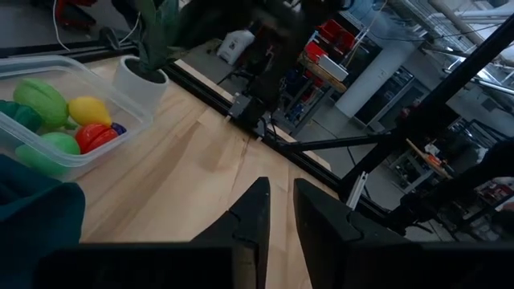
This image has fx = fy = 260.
Prompt: Sliding the camera sideways to get the bright green toy produce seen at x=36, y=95 out of the shot quickest, which way should it move, left or right?
(1) left
(2) right
Response: 2

Prompt: In the camera image, which side of the bright green toy produce, right or left, is the one nearer the gripper?
(1) left
(2) right
Response: 2

Prompt: Mirror this picture across its vertical midline: is the dark green cloth seen at x=42, y=201 now left or right of centre?
(1) left
(2) right
Response: 2

Prompt: If the dark green cloth seen at x=42, y=201 gets towed away from the middle of the image, which side goes last, right or left?
(1) left
(2) right
Response: 2

